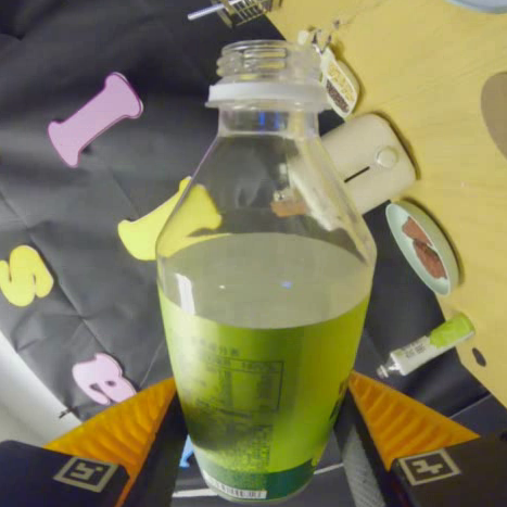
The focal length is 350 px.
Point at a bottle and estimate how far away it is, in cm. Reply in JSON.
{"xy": [263, 289], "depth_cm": 7.1}
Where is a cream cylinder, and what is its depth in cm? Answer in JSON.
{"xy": [371, 159], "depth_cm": 41.4}
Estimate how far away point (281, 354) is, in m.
0.072
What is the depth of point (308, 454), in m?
0.093
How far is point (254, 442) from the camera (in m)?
0.083
